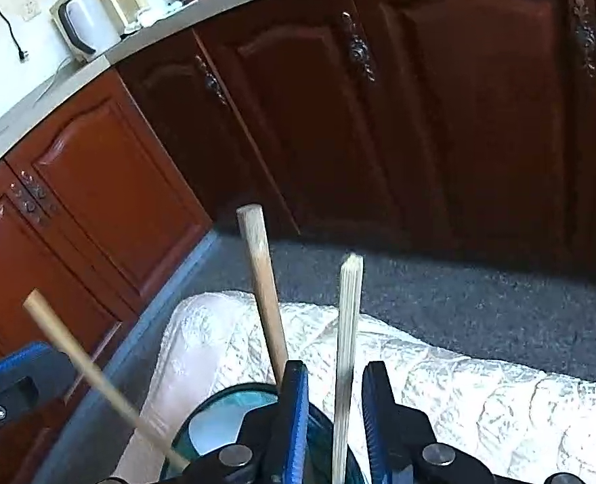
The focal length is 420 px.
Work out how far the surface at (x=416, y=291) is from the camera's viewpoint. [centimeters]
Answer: Approximately 101.6 centimeters.
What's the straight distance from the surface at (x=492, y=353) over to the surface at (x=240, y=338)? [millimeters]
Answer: It's about 684 millimeters.
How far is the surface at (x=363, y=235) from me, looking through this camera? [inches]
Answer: Maybe 44.0 inches.
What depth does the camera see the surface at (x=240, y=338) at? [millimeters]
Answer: The depth is 344 millimeters.
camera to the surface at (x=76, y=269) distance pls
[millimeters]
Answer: Looks like 1083 millimeters.
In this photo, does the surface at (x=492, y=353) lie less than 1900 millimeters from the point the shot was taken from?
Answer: yes
